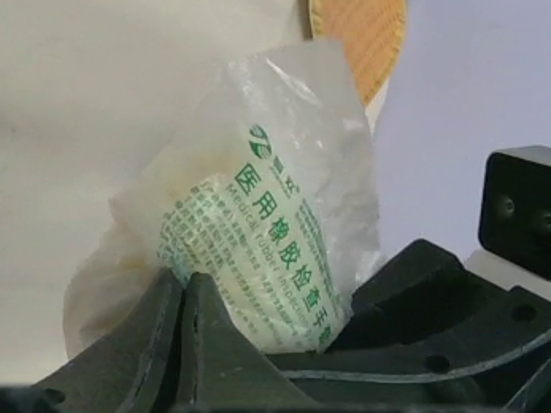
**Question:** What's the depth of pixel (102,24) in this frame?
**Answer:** 36.7 cm

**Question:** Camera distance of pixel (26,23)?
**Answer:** 32.0 cm

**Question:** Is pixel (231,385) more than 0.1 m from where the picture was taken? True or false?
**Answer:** false

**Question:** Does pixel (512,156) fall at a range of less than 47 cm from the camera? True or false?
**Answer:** true

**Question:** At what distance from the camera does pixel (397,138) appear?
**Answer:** 81.2 cm

